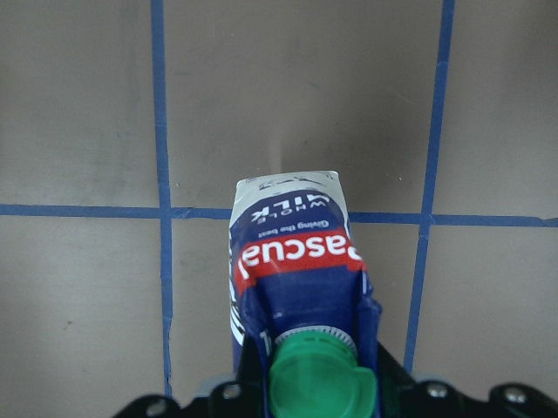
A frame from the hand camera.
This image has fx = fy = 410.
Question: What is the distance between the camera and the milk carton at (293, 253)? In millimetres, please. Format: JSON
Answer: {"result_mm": 142}

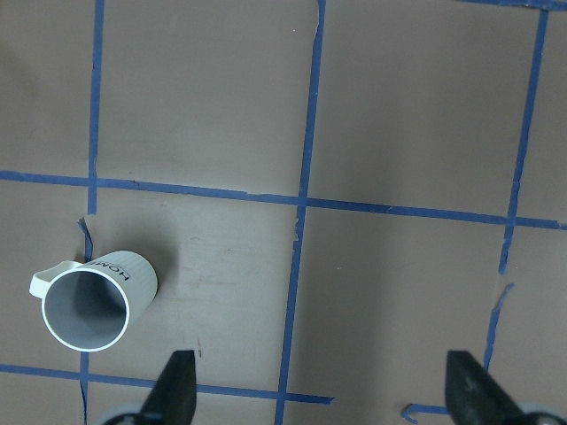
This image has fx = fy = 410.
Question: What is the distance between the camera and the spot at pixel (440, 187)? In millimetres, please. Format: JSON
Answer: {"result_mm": 468}

